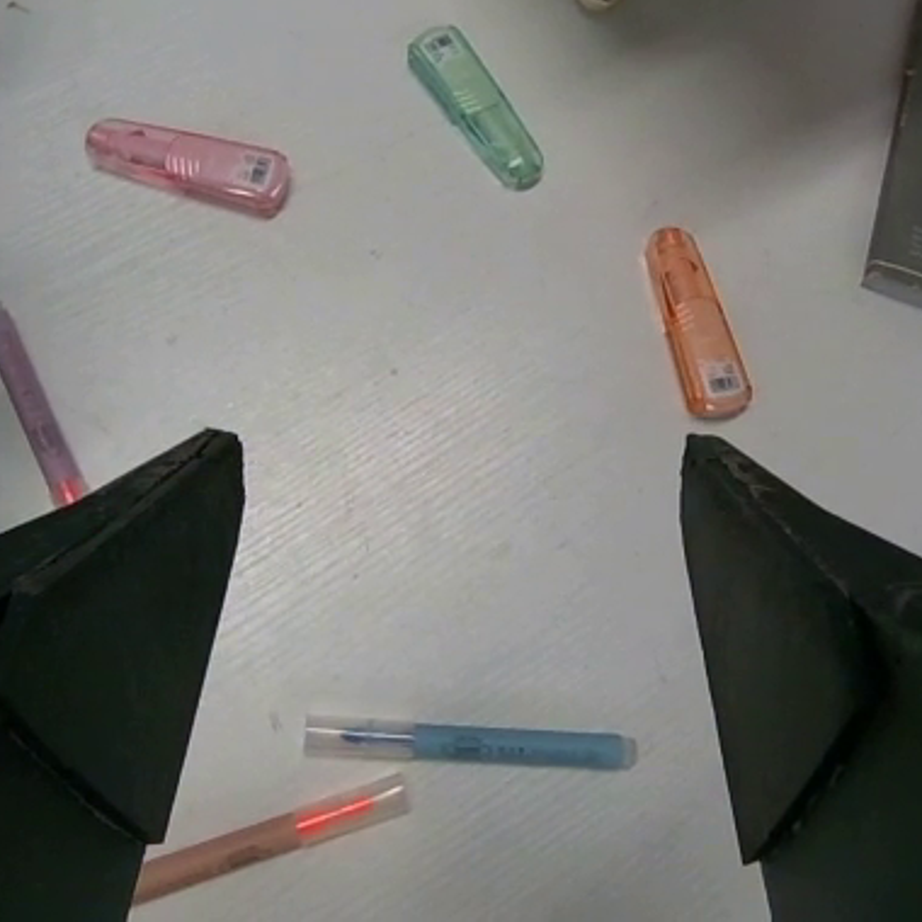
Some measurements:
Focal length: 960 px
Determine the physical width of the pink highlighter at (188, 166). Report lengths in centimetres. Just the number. 2.8
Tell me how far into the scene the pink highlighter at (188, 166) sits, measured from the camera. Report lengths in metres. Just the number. 0.396
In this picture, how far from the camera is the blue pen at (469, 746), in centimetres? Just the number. 33.7
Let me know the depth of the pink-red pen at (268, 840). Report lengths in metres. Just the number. 0.320
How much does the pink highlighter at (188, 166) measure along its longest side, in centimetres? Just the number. 8.8
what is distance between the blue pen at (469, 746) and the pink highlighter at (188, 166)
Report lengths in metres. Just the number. 0.254
